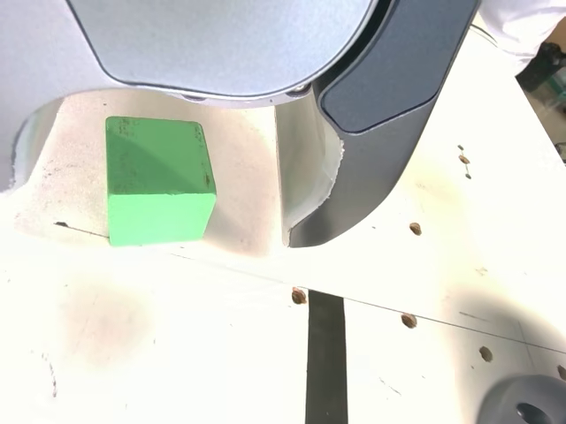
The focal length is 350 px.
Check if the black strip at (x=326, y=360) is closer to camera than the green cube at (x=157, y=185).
No.
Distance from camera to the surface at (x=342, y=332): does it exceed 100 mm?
Yes.
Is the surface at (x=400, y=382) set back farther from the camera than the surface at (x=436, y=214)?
No.
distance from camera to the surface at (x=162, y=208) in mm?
The camera sees the surface at (x=162, y=208) at a depth of 135 mm.
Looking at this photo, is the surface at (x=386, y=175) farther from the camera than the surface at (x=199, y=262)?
No.
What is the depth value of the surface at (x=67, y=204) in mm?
The surface at (x=67, y=204) sits 154 mm from the camera.
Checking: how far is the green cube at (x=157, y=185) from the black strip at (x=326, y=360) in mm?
distance from the green cube at (x=157, y=185) to the black strip at (x=326, y=360) is roughly 107 mm
